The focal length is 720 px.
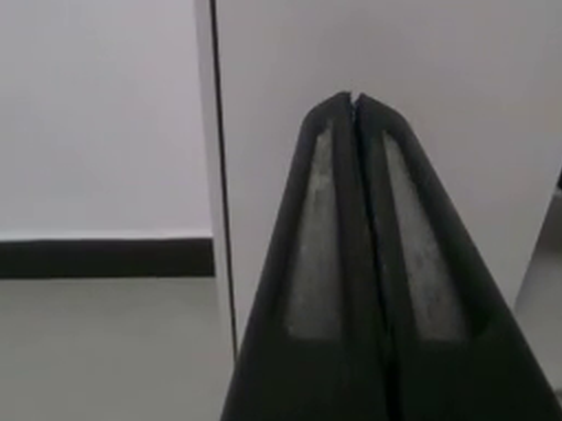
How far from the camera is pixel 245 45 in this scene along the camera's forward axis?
0.44m

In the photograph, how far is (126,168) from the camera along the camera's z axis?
918 mm

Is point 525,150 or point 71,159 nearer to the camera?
point 525,150

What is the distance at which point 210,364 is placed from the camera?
966 millimetres

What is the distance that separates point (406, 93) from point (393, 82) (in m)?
0.01

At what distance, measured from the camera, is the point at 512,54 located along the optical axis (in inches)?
18.22

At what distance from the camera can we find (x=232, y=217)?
1.804 feet

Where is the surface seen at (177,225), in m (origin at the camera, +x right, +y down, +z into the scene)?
(-0.142, 0.019, 0.991)

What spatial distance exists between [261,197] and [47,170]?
472mm

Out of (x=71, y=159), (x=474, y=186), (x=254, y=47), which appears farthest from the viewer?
(x=71, y=159)

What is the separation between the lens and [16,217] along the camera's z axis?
97.1 centimetres

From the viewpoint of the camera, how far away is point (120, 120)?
2.820ft

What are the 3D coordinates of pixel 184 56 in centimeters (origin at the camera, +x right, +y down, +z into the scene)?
(-10.8, -17.3, 79.1)

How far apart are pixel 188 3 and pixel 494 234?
394mm

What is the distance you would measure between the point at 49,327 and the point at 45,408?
11.7 centimetres

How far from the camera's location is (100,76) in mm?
814

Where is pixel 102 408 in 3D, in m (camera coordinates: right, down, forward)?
(-0.224, 0.246, 0.928)

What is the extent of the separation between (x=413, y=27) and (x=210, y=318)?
0.65m

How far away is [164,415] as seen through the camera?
92.4 cm

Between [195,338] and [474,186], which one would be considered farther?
[195,338]

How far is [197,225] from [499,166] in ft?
1.75

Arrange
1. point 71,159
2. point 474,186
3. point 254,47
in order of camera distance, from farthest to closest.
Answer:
1. point 71,159
2. point 474,186
3. point 254,47
